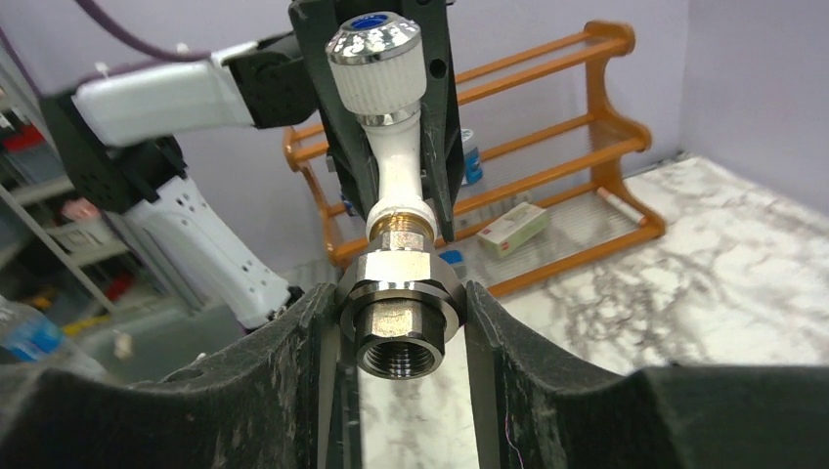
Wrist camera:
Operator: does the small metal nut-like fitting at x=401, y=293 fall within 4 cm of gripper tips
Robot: yes
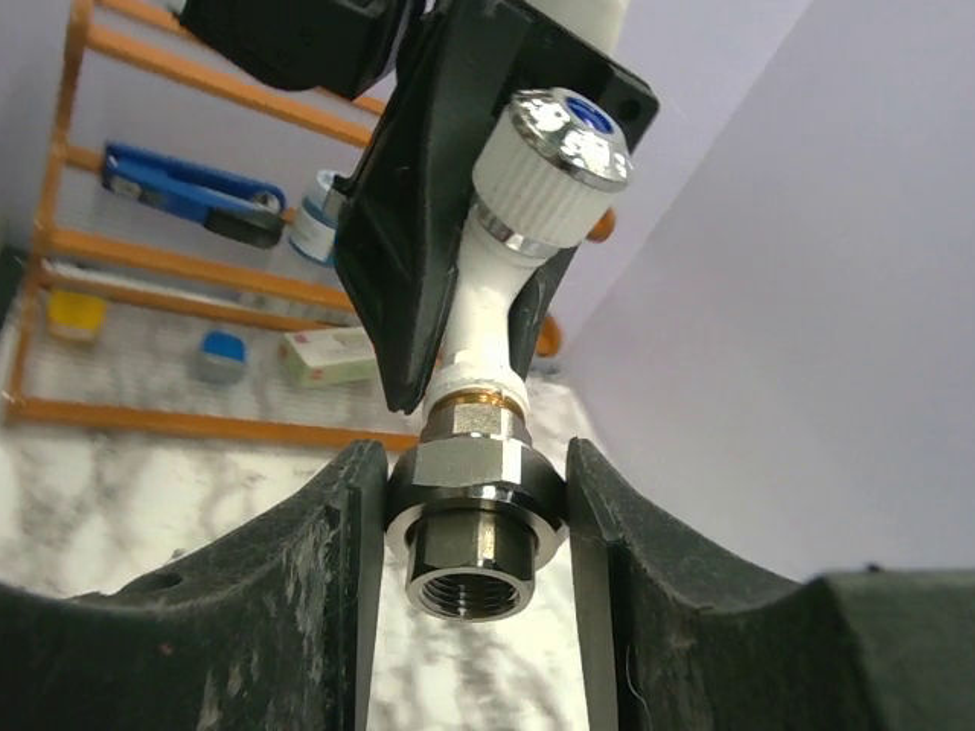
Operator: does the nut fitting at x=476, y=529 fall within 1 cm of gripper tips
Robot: no
